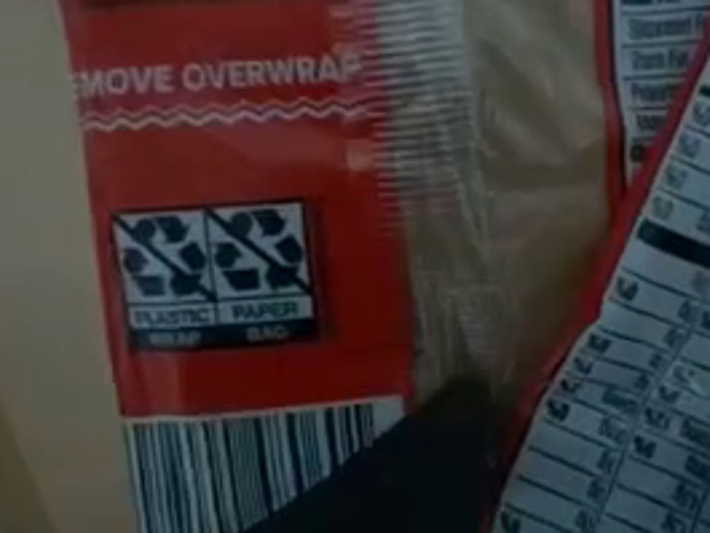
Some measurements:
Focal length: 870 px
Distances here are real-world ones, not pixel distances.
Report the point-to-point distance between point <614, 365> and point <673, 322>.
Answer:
9mm
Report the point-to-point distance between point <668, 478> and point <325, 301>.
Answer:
50mm
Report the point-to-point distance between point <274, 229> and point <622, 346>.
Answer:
48mm
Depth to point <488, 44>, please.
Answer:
109mm
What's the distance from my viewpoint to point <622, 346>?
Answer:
103mm
